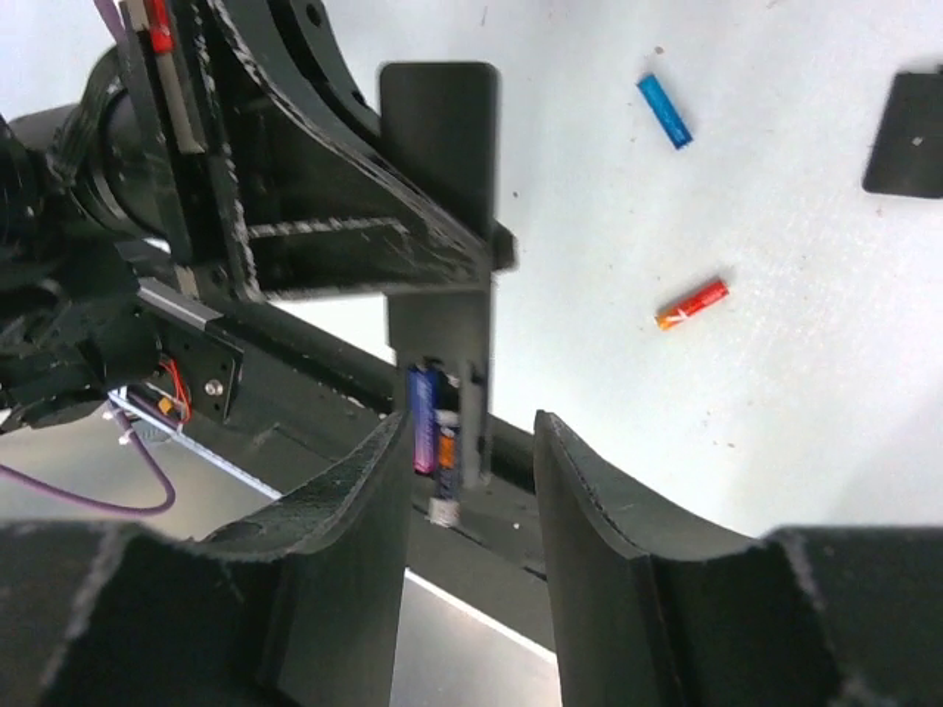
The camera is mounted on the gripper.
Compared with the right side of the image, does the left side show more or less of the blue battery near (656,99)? Less.
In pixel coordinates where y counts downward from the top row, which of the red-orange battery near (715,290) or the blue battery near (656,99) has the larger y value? The red-orange battery.
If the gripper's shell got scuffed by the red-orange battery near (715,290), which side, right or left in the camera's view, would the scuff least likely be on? Left.
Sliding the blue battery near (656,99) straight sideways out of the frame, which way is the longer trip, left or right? Left.
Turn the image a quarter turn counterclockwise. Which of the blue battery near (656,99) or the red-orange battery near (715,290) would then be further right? The red-orange battery.
